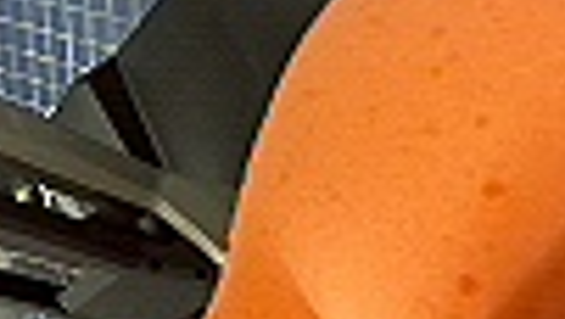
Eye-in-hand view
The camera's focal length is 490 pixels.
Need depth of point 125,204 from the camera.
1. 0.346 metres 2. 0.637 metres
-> 1
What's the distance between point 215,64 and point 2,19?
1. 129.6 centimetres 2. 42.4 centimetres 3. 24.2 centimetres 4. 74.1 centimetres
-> 4
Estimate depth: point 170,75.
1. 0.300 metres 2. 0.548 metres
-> 2
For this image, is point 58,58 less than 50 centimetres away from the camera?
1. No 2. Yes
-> 1
